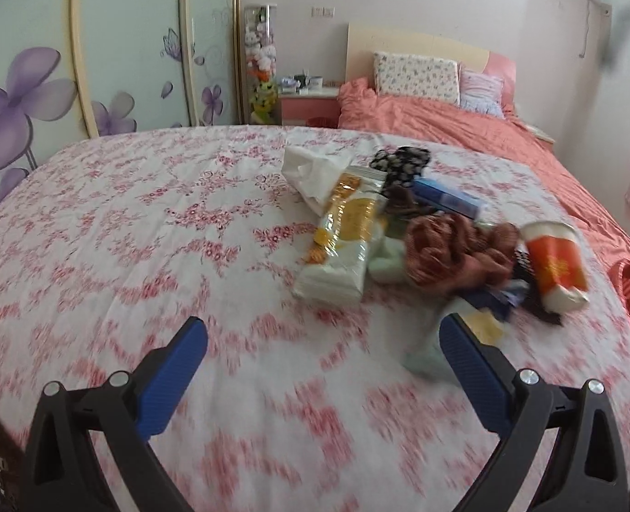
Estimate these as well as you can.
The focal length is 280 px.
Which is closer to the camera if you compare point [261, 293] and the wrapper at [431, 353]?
The wrapper at [431, 353], by the look of it.

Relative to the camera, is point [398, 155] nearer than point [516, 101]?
yep

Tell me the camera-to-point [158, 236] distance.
It's about 25.7 centimetres away.

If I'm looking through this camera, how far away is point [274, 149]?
Somewhere near 40.0 centimetres.

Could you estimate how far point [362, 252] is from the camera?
Point [362, 252] sits about 20.0 centimetres away.

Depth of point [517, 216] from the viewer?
It's about 30.2 centimetres away.

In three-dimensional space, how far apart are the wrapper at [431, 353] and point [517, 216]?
26.6 centimetres

